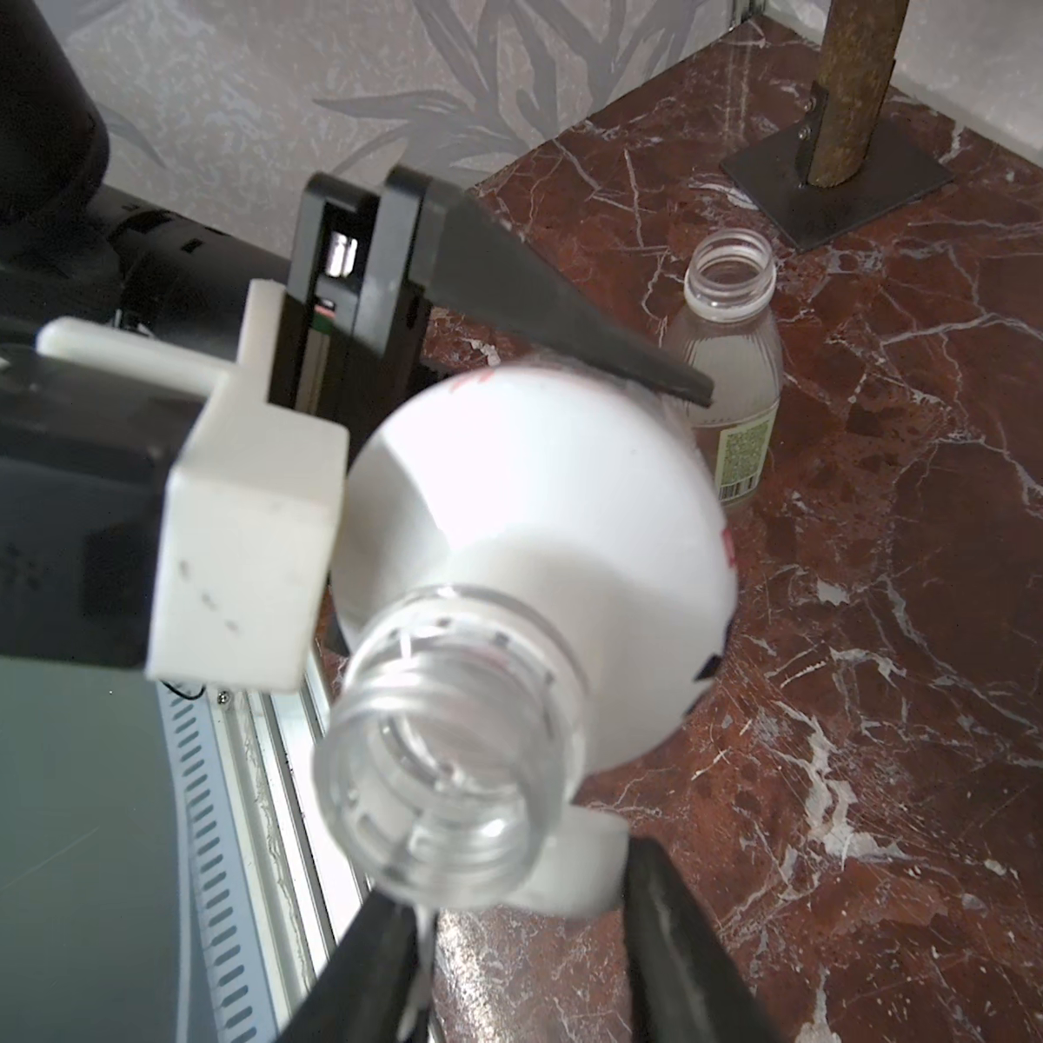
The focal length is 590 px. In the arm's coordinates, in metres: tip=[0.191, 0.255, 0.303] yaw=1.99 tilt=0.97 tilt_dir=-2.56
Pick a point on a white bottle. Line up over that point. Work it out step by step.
White bottle: pixel (535, 562)
Going straight down, the gripper lands at: (528, 860)
Offset right in the picture ≈ 0.007 m
Offset up in the picture ≈ 0.035 m
Picture right, in the arm's axes = (cos(yaw), sin(yaw)) = (cos(1.99), sin(1.99)) = (-0.407, 0.913)
Picture up, in the arm's axes = (-sin(yaw), cos(yaw)) = (-0.913, -0.407)
Move = offset right × picture right + offset up × picture up = 0.007 × (-0.407, 0.913) + 0.035 × (-0.913, -0.407) = (-0.035, -0.008) m
Target = tip + move = (0.191, 0.255) + (-0.035, -0.008) = (0.156, 0.247) m
Length of the move = √((-0.035)² + (-0.008)²) = 0.036 m
Lined up to begin with (within 0.02 m)? 0.036 ≥ 0.02, so no
